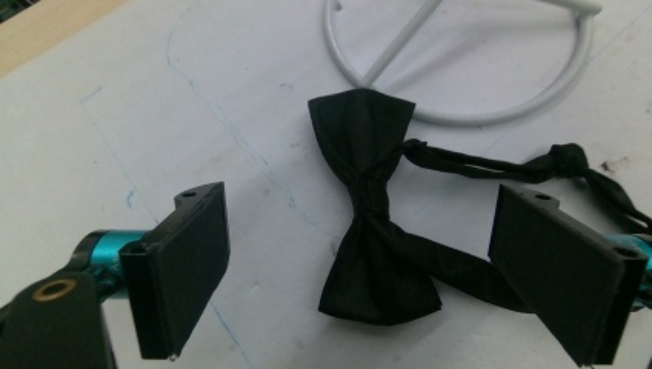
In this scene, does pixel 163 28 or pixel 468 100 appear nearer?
pixel 468 100

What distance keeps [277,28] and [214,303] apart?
0.480 ft

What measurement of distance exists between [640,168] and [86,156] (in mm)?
260

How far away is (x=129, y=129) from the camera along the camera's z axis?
0.171 meters

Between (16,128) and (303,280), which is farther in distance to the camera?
(16,128)

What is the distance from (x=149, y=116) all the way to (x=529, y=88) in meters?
0.192

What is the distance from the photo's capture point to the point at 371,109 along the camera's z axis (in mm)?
149

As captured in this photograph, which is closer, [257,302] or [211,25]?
[257,302]

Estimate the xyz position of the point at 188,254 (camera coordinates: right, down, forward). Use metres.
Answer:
(-0.031, 0.016, 0.076)

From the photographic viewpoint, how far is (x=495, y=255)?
98 millimetres

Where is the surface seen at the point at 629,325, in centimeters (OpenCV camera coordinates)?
(11.6, 5.4, 12.6)

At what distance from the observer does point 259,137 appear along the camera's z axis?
16.4cm

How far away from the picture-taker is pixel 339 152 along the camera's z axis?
0.144m

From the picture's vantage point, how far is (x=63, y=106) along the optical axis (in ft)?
0.587

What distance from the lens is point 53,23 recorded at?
223 millimetres

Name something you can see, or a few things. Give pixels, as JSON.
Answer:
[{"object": "base ring", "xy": [468, 116]}]

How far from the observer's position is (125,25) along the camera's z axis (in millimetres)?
196

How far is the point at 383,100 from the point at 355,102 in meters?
0.013
